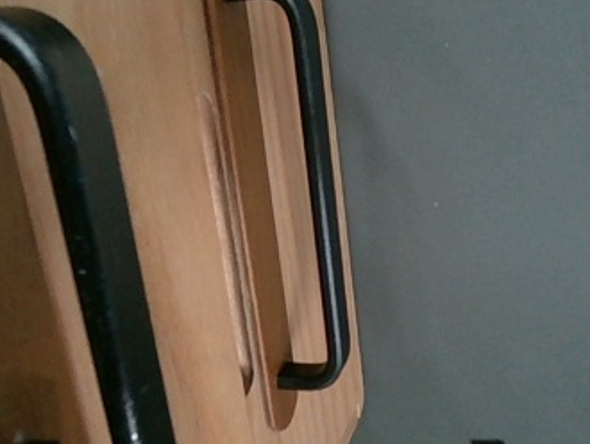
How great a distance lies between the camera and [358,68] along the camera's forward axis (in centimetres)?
38.6

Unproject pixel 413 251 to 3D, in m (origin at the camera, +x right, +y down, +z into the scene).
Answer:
(0.071, 0.018, 0.410)

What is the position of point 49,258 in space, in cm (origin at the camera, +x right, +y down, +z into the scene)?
(-5.6, 0.8, 15.8)

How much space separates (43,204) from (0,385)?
0.133 ft

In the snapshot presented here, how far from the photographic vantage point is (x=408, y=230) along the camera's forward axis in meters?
0.41

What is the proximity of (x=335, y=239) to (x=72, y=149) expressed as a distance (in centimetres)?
16.8

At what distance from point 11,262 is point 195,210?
95 mm

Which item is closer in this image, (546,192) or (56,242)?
(56,242)

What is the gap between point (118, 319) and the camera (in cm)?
12.9

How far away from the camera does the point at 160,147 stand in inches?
8.44

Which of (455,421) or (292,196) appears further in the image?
(455,421)

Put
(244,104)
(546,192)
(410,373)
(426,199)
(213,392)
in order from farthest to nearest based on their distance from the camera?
(410,373)
(426,199)
(546,192)
(244,104)
(213,392)

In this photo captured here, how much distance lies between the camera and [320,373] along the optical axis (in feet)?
0.97

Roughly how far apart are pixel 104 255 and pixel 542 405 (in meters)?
0.36

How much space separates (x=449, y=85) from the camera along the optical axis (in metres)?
0.37

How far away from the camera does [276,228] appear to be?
0.29 meters

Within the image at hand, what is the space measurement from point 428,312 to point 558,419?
10.1 centimetres

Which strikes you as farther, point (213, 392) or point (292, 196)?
point (292, 196)

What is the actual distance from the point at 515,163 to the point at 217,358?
20.9 cm

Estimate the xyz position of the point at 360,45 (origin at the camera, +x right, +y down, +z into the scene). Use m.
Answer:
(0.036, -0.098, 0.381)

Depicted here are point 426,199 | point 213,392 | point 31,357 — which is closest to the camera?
point 31,357

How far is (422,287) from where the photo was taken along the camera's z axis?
416mm

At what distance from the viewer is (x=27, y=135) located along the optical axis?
152mm
